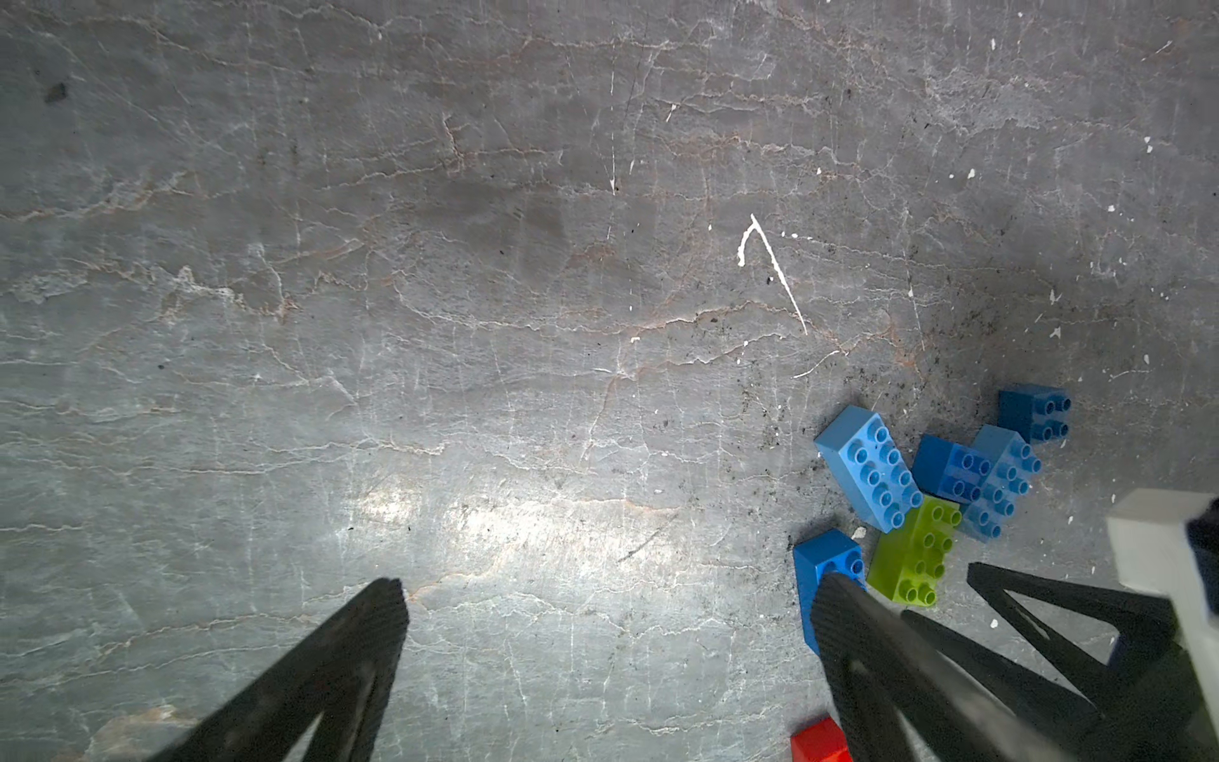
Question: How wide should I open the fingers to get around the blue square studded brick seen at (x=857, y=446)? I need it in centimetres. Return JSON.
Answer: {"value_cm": 3.7}

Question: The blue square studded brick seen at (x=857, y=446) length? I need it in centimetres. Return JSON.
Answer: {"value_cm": 7.0}

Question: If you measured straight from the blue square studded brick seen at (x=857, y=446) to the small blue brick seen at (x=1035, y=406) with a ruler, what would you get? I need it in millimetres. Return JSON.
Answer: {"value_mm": 148}

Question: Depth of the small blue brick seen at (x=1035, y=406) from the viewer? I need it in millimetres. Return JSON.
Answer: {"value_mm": 273}

